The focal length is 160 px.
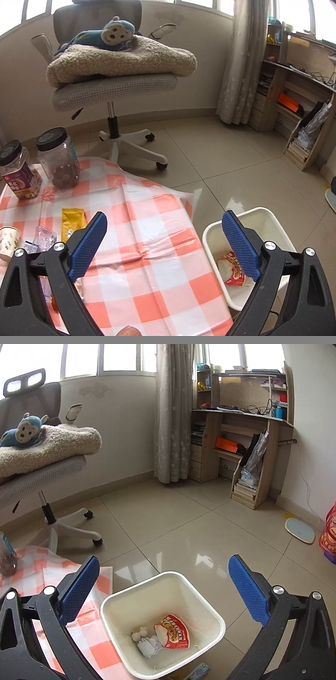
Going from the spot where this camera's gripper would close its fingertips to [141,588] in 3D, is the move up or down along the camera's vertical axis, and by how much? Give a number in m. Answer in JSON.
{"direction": "down", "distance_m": 0.154}

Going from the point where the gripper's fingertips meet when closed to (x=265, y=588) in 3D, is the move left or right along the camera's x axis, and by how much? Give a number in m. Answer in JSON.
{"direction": "right", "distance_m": 0.057}

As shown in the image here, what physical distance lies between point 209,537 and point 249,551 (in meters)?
0.253

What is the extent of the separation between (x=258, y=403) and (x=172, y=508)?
126.5cm

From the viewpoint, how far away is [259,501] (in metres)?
1.147

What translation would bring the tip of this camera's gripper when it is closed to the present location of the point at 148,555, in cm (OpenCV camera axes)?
(-9.8, 18.5, 66.4)

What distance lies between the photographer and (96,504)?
123.3cm

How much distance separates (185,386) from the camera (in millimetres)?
1043

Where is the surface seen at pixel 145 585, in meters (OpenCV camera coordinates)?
(-0.054, 0.187, 0.369)

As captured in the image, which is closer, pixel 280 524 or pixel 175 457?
pixel 280 524

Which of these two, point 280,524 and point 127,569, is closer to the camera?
point 127,569

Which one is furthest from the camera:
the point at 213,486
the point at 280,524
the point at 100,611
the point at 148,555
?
the point at 213,486

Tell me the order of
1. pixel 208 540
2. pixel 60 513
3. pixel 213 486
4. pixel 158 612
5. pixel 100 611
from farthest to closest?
pixel 213 486 → pixel 60 513 → pixel 208 540 → pixel 158 612 → pixel 100 611

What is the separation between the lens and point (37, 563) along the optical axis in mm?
375

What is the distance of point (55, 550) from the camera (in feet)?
2.249

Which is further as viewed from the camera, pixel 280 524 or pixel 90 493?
pixel 90 493

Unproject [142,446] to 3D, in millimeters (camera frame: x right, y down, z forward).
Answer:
(-242, -617, 1415)

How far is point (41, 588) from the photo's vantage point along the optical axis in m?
0.309

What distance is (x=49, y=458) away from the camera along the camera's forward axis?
1.425ft

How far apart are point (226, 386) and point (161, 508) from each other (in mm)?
1453

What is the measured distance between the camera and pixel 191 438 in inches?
54.84

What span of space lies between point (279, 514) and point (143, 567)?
1106mm

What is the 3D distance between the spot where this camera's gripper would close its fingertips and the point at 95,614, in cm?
30.2

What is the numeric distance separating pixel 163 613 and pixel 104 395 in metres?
1.485

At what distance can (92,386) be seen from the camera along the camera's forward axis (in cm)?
87.2

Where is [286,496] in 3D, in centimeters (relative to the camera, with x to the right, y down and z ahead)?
(101.1, -13.7, 108.5)

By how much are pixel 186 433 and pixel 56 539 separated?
1284 mm
